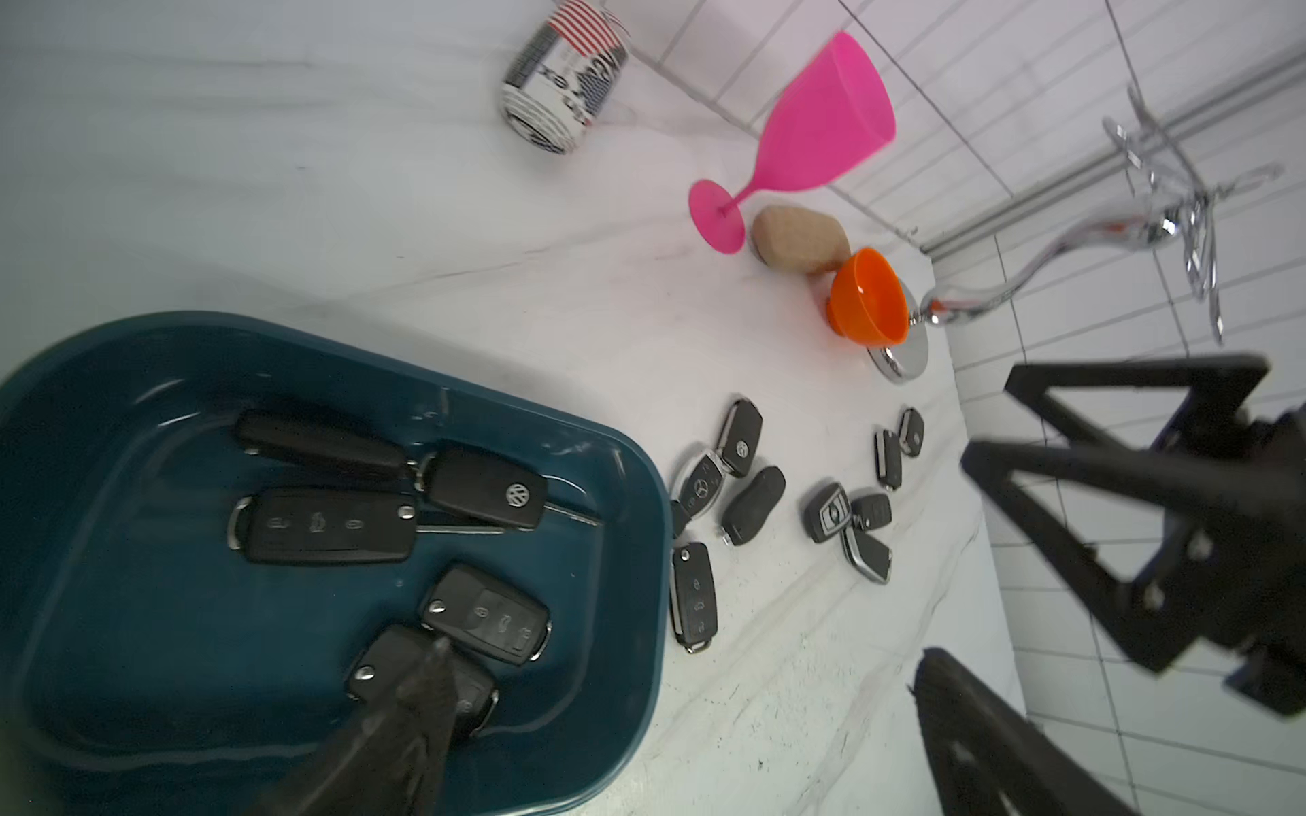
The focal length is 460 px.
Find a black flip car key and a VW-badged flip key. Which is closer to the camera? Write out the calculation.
Black flip car key: at (483, 613), depth: about 23.6 cm
VW-badged flip key: at (741, 434), depth: about 40.0 cm
Comparison: 23.6 < 40.0
Answer: black flip car key
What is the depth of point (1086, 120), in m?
0.590
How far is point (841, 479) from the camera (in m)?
0.505
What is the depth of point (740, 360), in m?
0.443
